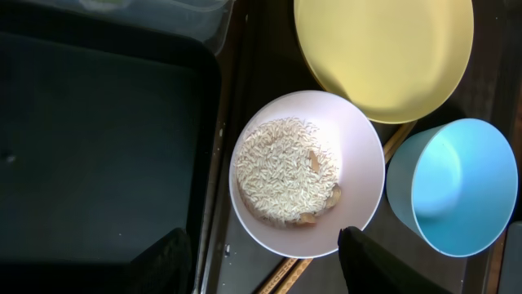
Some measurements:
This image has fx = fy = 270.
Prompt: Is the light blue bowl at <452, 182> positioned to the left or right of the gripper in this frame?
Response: right

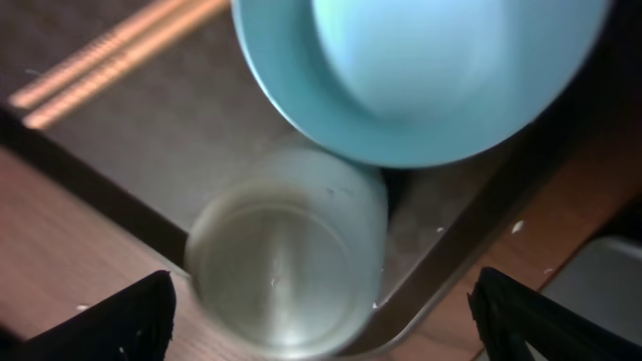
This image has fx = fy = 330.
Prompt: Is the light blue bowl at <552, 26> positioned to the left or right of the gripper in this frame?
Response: right

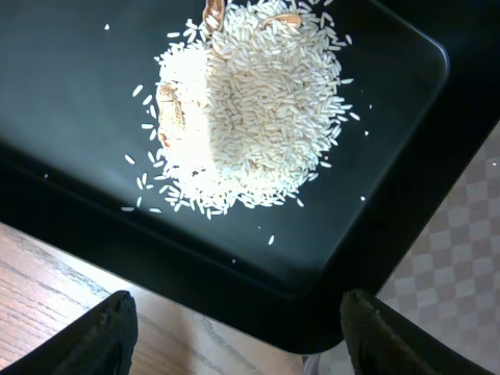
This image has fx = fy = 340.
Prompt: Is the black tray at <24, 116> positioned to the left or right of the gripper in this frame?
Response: left

